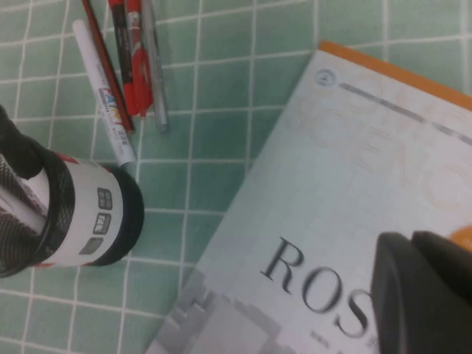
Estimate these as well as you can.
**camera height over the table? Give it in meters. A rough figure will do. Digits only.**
0.30

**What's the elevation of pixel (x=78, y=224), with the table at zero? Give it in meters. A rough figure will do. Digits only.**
0.07

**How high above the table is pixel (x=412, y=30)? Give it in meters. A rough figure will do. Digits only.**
0.00

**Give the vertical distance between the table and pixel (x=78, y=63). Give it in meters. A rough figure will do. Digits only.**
0.00

